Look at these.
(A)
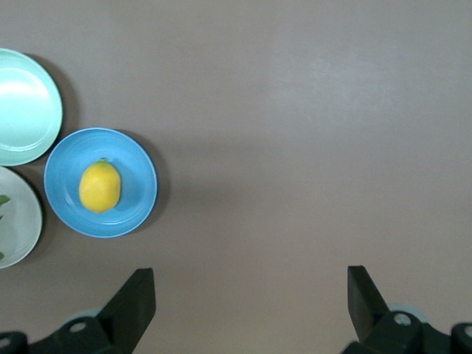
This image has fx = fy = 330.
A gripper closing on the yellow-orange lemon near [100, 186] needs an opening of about 7.5 centimeters.
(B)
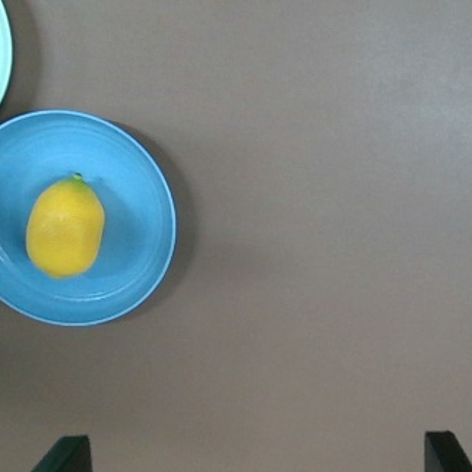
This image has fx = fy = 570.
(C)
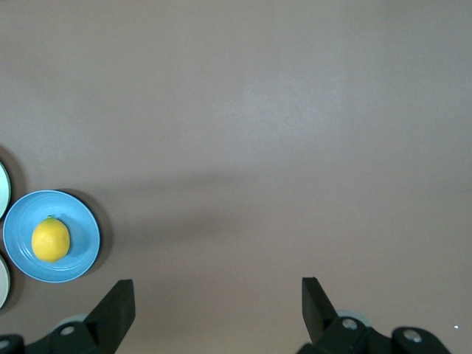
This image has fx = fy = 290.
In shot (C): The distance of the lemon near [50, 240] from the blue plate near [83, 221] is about 6.7 centimeters.
